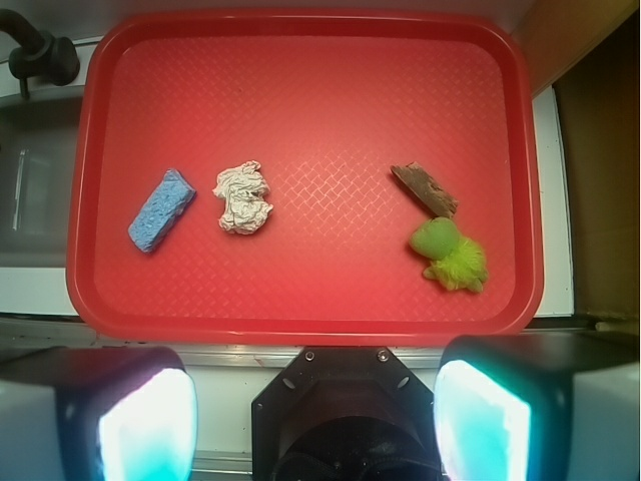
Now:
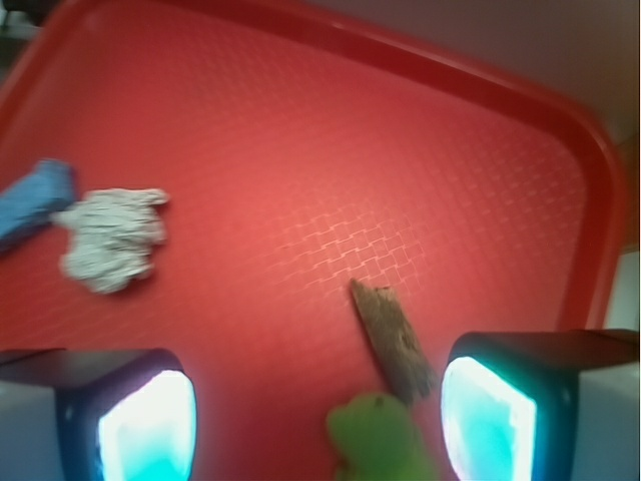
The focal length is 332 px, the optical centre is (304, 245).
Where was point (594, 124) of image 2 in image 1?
[491, 27]
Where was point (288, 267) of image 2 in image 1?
[350, 176]
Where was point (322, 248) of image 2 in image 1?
[364, 158]
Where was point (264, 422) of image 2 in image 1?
[374, 265]
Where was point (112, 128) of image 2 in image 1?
[196, 136]
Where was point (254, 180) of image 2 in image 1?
[306, 134]
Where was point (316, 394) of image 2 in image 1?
[396, 238]
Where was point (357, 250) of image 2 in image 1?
[384, 151]
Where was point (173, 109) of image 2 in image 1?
[232, 109]
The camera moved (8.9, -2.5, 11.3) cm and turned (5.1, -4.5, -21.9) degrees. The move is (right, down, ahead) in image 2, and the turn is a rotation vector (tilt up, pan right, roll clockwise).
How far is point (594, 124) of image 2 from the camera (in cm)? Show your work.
Match in image 1: (491, 27)
Lens distortion: too large to triangulate
Depth by eye ≈ 19.0 cm
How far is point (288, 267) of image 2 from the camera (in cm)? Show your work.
Match in image 1: (350, 176)
Lens distortion: small
With the camera's turn undone = (350, 176) rotated by (-5.1, 4.5, 21.9) degrees = (393, 232)
Disparity in x = 393 - 288 = 105 px
Pixels from centre = 393 - 304 = 89 px
Depth = (focal length * move right - pixels from centre * move ahead) / disparity = (332 * 8.9 - 89 * 11.3) / 105 = (2954.8 - 1005.7) / 105 = 1949.1 / 105 = 18.6 cm
